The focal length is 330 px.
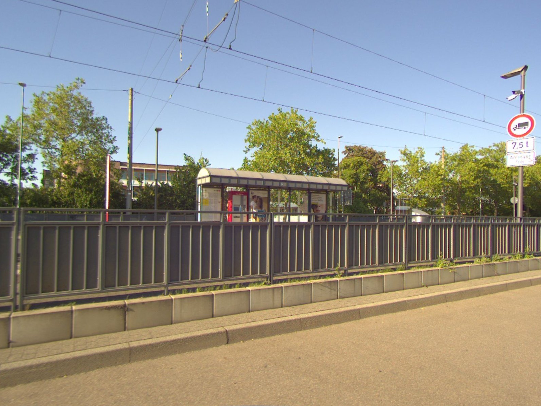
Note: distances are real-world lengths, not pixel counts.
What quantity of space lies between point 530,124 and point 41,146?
32309 millimetres

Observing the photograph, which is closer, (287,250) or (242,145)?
(287,250)

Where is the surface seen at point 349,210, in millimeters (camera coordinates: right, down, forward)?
(9764, 886, 41567)

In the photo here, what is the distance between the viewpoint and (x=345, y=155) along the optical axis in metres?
55.8

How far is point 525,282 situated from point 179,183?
28747 millimetres

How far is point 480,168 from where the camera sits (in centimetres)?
5241

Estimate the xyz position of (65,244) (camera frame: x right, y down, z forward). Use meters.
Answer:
(-2.08, 0.41, 3.29)

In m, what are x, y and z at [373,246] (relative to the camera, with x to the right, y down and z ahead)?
(1.73, 0.71, 5.72)

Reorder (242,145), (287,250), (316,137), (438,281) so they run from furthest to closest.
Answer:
(316,137) → (242,145) → (438,281) → (287,250)

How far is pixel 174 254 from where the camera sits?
12.8 feet

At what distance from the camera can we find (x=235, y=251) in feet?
14.2

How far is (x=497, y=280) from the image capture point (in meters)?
6.94

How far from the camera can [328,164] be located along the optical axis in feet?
114

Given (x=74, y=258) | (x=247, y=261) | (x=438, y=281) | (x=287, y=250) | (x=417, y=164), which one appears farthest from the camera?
(x=417, y=164)

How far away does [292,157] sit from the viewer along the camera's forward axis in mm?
31804

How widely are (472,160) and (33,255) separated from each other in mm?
62313

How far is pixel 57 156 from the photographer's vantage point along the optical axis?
84.0ft

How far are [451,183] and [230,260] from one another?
6009cm

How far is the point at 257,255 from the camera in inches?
178

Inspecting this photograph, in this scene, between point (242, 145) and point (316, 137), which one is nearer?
point (242, 145)

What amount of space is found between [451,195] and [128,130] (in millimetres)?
49818

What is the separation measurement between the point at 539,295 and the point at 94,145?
87.1 feet

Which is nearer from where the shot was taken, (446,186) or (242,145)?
(242,145)
